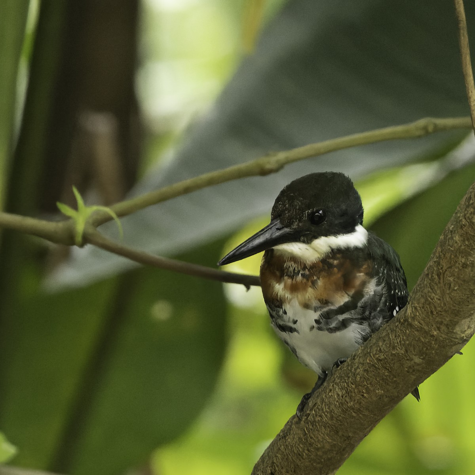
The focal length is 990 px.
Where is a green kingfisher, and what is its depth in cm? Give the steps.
Location: (324, 272)
Edges: (307, 175), (339, 363)
Size in pixels = √((339 − 307)² + (363 − 175)²) = 191 px
True size ≈ 8.9 cm
Depth = focal length × true size ÷ size in pixels = 990 × 8.9 ÷ 191 = 46.1 cm
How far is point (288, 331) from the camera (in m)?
0.475
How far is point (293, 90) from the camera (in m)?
0.564
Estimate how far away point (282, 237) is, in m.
0.453
